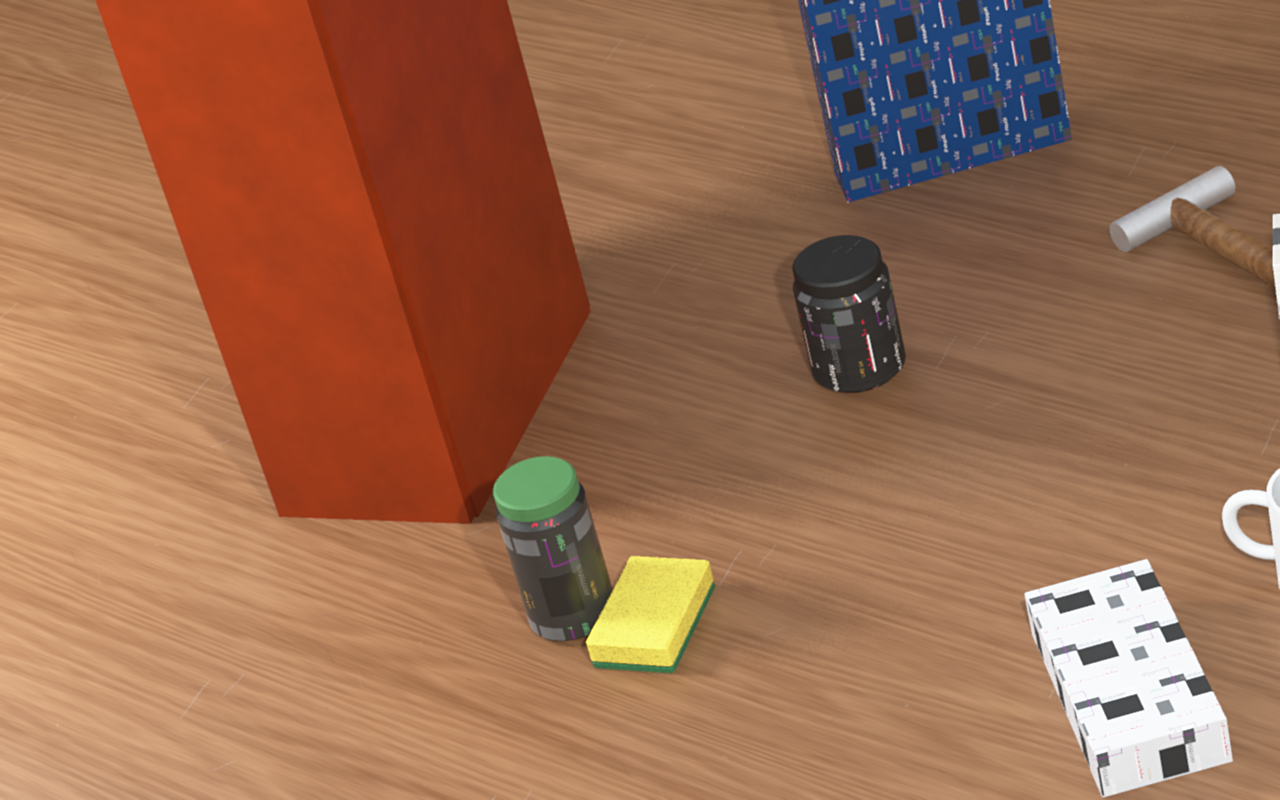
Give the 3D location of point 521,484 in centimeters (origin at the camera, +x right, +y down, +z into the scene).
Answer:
(-8.6, 6.1, 234.1)

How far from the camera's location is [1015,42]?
273.6 centimetres

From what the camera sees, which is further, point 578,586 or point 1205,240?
point 1205,240

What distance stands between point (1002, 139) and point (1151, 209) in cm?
19.4

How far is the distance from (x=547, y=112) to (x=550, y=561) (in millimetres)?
795

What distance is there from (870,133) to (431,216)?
1.572 ft

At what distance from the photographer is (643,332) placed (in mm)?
2701

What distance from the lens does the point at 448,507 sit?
8.309 ft

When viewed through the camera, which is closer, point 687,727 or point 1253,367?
point 687,727

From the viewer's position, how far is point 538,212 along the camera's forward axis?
2638 millimetres

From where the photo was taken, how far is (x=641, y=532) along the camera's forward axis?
2.480m

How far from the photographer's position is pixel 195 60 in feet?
7.651

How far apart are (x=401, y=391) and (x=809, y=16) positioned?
1.642 ft

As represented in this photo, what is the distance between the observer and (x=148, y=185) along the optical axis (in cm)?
308.7

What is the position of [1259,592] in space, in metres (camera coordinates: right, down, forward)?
(0.436, 0.136, 2.270)

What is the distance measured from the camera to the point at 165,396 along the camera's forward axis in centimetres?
278.1

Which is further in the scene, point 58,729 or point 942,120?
point 942,120
